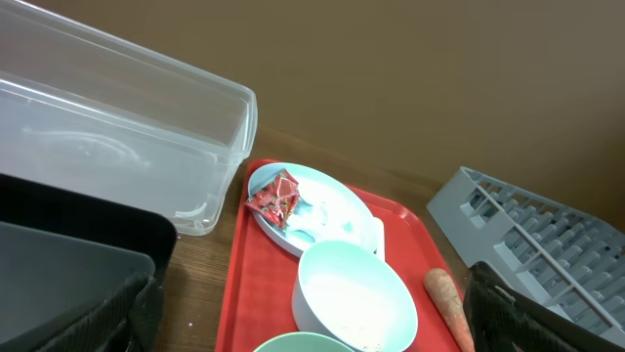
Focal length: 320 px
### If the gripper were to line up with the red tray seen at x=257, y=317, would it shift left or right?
left

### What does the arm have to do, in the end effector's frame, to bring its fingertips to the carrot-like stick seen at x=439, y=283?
right: 15.3 centimeters; down: 20.9 centimeters; forward: 21.5 centimeters

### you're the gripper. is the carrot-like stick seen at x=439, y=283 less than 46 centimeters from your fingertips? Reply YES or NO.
YES

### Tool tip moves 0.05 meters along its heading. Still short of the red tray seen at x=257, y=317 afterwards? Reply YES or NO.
YES

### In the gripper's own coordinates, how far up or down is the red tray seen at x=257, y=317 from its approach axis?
down: 15.5 centimeters

